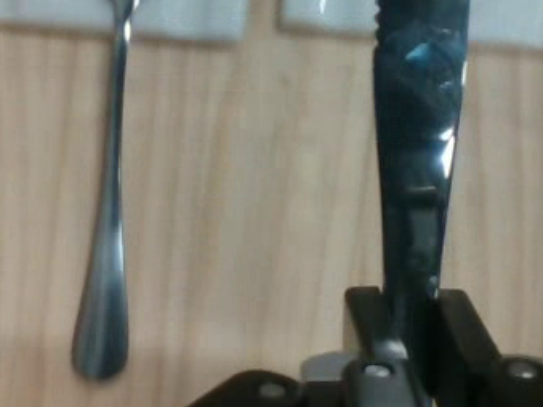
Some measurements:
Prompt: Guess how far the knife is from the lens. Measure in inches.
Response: roughly 6.6 inches

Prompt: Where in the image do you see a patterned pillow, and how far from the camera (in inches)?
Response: not in frame

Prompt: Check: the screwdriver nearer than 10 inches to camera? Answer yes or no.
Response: not found

